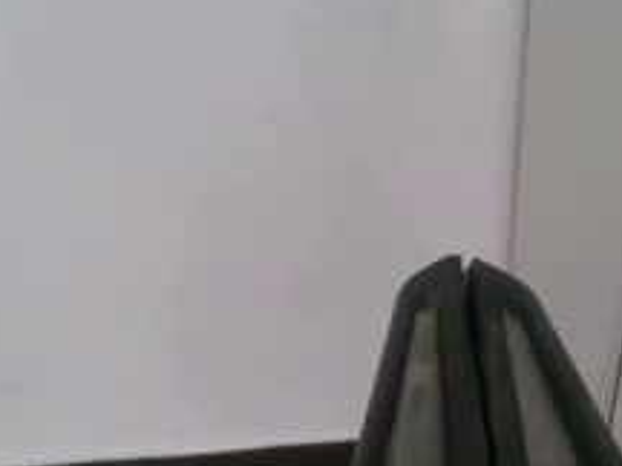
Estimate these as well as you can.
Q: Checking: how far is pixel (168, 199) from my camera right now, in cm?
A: Approximately 84.1 cm.
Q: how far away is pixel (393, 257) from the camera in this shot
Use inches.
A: Approximately 34.5 in.
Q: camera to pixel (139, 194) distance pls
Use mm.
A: Approximately 836 mm.
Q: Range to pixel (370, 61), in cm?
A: Approximately 78.9 cm.
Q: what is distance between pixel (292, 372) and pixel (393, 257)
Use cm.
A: Approximately 16.5 cm.
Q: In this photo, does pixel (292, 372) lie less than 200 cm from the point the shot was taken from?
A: Yes.
